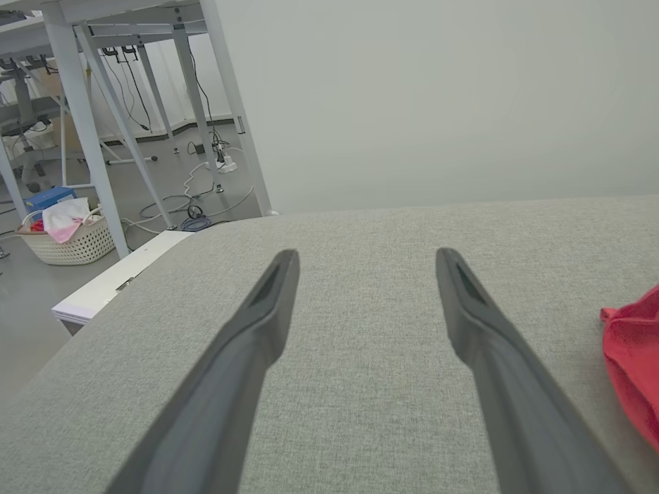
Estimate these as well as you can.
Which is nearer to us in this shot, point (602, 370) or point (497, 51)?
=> point (602, 370)
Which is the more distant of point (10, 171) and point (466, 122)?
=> point (10, 171)
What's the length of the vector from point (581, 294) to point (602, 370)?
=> 7.2 centimetres
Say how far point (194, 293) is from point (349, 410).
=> 22.1 centimetres
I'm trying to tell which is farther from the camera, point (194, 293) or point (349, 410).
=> point (194, 293)
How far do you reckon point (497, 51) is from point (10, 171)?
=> 187.5 centimetres
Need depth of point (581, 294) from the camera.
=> 25.9 centimetres
